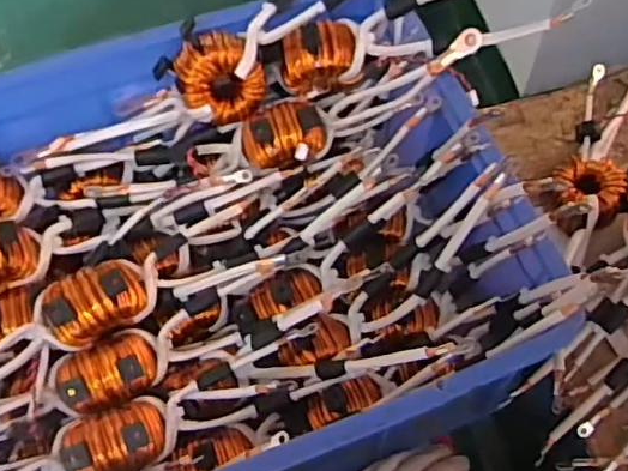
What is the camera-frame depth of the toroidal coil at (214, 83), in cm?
64.1
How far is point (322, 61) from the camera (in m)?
0.64
